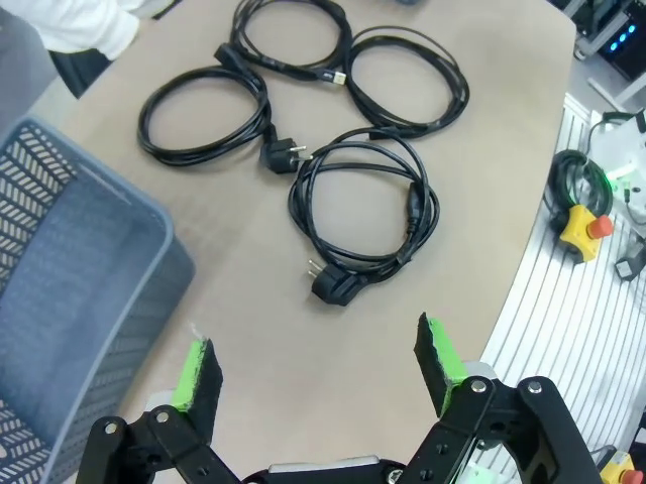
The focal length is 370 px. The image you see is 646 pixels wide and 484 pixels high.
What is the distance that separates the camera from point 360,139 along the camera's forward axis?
418 millimetres

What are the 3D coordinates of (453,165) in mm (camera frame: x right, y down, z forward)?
(159, -100, 423)

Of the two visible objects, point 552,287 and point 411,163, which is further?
point 552,287

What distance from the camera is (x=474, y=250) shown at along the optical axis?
1.313ft

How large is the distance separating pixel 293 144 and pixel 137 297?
0.226 metres

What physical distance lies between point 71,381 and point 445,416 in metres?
0.392

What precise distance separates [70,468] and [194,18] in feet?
1.888

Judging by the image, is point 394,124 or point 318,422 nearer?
point 318,422

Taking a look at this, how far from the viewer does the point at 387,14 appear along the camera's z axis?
18.80 inches

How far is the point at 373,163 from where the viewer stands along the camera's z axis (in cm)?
40.2

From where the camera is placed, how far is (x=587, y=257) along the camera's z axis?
1.772 feet

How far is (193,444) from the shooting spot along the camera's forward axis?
0.081 metres

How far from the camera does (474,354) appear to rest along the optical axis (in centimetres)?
37.1

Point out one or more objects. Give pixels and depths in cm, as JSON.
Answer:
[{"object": "plugged coil", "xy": [365, 212], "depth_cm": 39.4}]

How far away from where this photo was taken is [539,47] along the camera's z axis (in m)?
0.515

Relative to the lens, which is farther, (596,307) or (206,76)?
(596,307)

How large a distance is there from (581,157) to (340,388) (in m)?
0.640

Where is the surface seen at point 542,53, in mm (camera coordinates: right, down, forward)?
(393, -349, 512)
